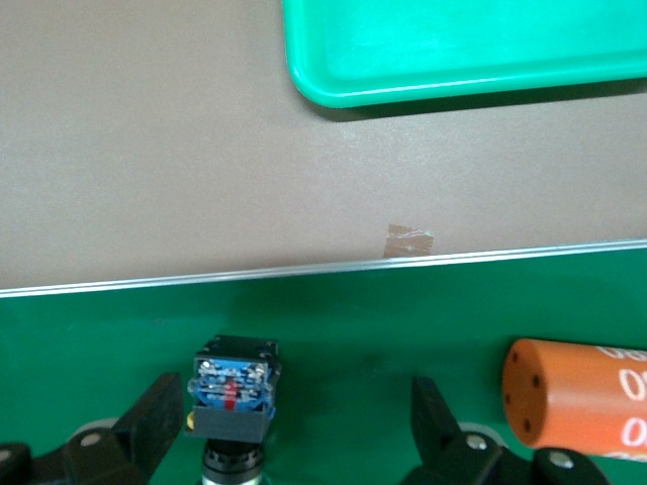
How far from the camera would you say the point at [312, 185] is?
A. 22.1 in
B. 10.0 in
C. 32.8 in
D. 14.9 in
B. 10.0 in
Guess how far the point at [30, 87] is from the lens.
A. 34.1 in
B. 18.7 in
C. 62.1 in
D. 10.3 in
D. 10.3 in
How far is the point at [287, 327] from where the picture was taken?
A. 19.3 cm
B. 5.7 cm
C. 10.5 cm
A. 19.3 cm
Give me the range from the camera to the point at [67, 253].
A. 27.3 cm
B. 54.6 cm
A. 27.3 cm
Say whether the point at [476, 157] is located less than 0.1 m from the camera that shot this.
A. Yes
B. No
B. No
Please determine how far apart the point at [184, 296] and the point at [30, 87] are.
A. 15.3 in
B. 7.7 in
B. 7.7 in
